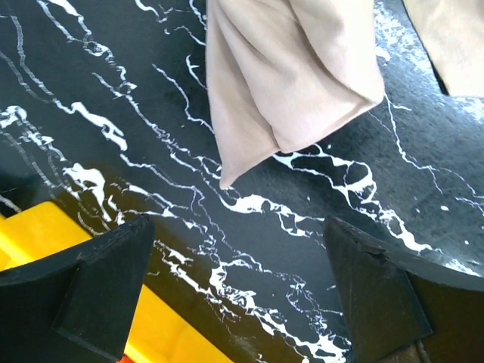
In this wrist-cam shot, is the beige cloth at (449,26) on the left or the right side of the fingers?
Right.
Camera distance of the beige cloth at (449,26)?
14.9cm.
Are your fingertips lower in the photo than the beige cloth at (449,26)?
Yes.
